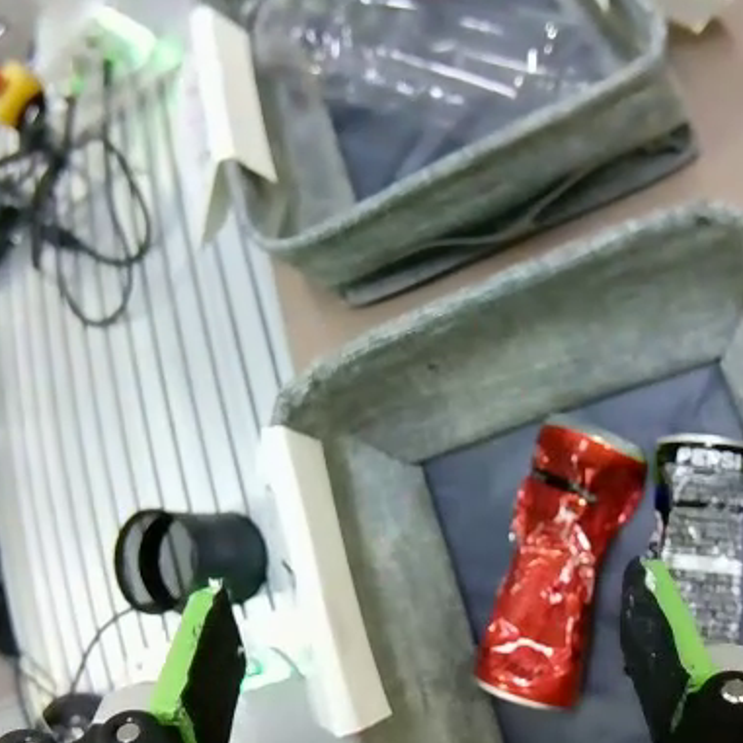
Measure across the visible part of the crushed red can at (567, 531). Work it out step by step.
Actual span ≈ 12.4 cm
Opposite edges: (514, 700), (600, 431)
Apparent span = sqrt((600 - 514)^2 + (700 - 431)^2) = 282 px
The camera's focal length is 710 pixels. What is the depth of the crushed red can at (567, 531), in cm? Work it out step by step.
Depth = focal length * actual span / apparent span = 710 * 12.4 / 282 = 31.2 cm
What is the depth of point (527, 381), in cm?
34.1
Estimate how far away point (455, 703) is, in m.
0.335
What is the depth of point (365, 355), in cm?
29.5
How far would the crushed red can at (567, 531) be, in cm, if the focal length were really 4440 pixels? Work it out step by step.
Depth = focal length * actual span / apparent span = 4440 * 12.4 / 282 = 195.2 cm
